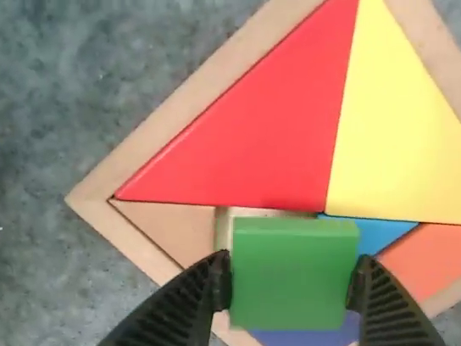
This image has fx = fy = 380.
Input: So how far is the green square at (x=289, y=271) from the square wooden tray at (x=158, y=119)?
Output: About 6.1 cm apart.
Input: Find the true width of the green square.
Output: About 3.6 cm across.
Input: Find the distance between the large red triangle at (x=251, y=126) and the large yellow triangle at (x=404, y=143).
Output: Best guess: 4.7 cm.
